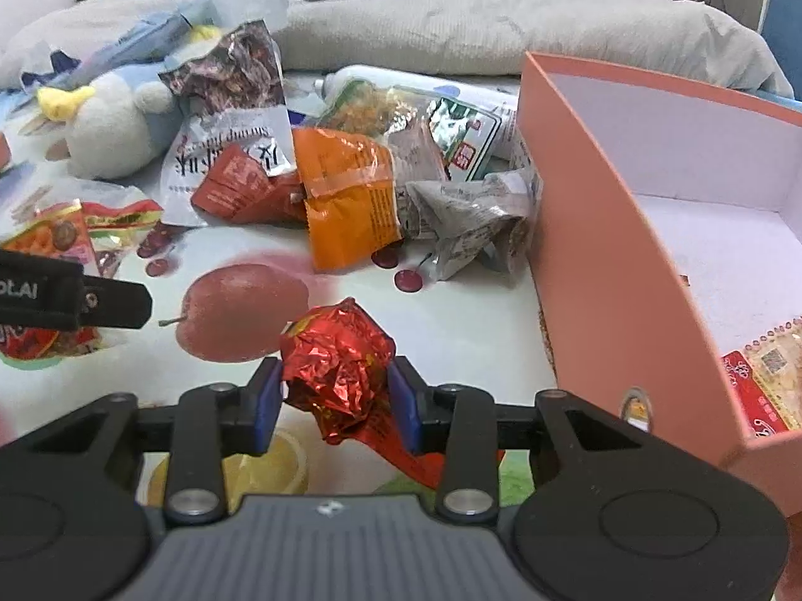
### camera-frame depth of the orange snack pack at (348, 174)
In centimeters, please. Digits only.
29.9

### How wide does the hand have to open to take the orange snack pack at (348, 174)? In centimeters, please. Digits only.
5.7

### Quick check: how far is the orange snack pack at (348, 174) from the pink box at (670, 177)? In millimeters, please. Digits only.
288

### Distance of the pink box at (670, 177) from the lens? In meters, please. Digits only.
0.329

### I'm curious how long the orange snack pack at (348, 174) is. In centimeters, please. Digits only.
8.8

